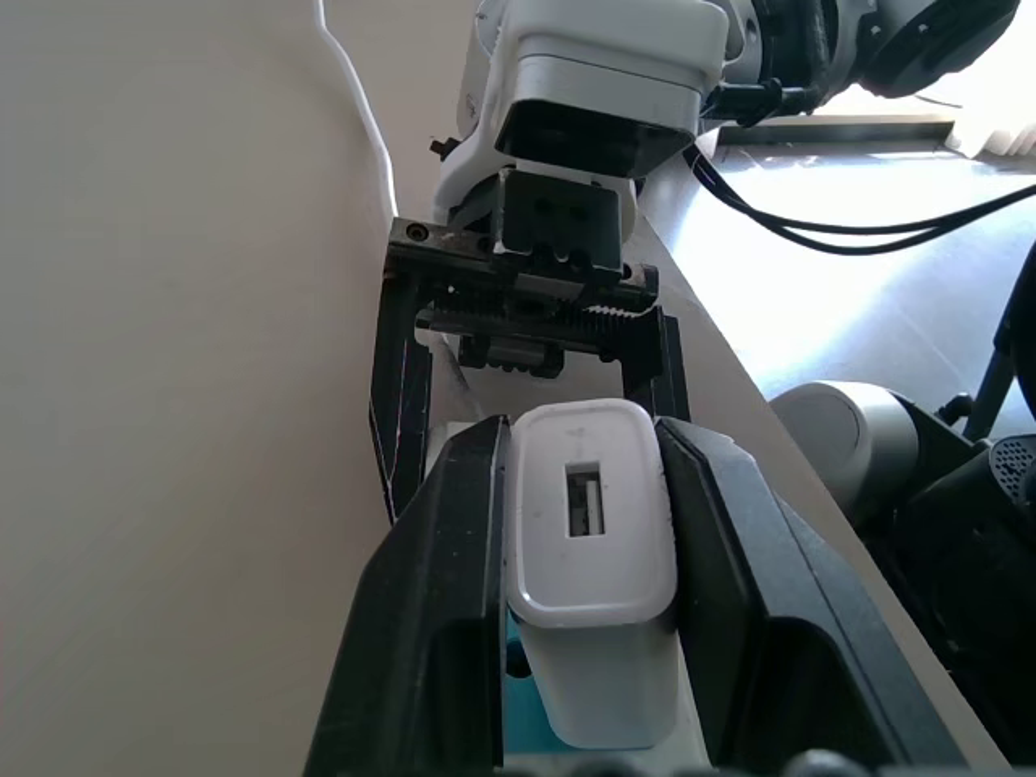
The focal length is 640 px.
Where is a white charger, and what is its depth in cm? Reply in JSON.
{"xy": [591, 554], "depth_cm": 8.0}
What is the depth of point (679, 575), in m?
0.080
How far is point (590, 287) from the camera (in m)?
0.176
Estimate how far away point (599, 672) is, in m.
0.086
